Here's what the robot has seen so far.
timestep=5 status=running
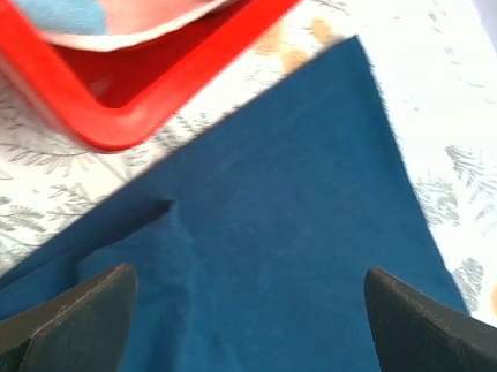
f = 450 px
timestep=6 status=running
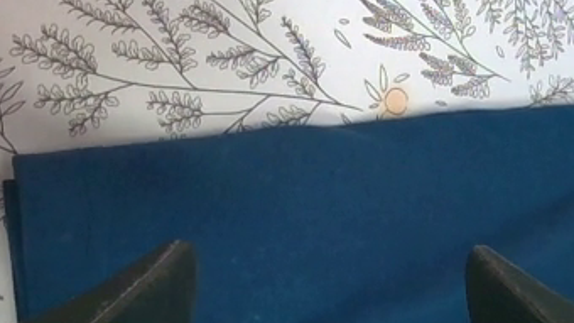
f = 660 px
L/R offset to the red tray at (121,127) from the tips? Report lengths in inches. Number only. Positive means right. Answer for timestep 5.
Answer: -1.7
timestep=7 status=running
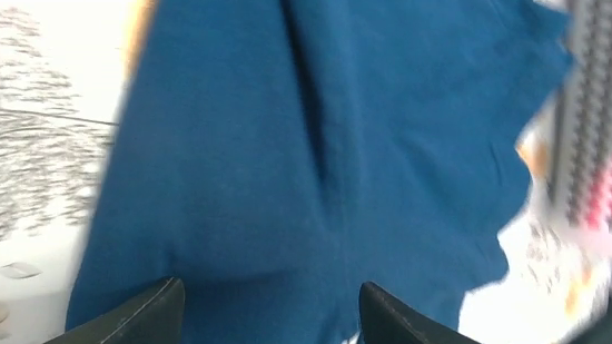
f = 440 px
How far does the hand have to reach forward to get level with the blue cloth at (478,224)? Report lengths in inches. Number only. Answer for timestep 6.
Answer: 3.3
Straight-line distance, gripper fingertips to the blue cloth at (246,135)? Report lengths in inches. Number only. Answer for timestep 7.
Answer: 2.2
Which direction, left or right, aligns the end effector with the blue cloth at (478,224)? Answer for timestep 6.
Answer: right
